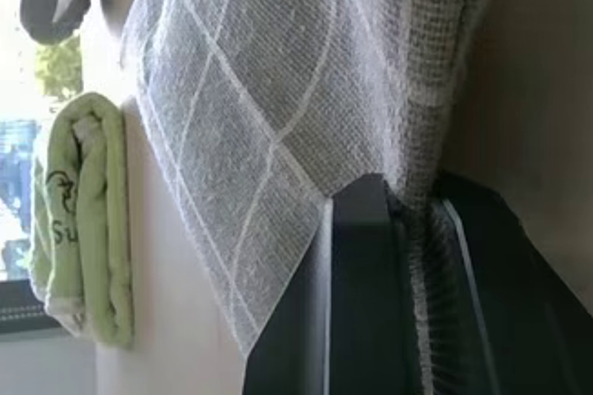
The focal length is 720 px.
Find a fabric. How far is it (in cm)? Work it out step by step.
Location: (79, 266)
Endpoints: (74, 101), (83, 334)
Size in the image = √((83 - 74)² + (334 - 101)²) = 233 px
Real size ≈ 13.3 cm
Depth = focal length × real size / size in the image = 720 × 13.3 / 233 = 41.1 cm
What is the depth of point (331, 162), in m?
0.122
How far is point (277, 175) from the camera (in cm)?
14.0
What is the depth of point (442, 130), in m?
0.086
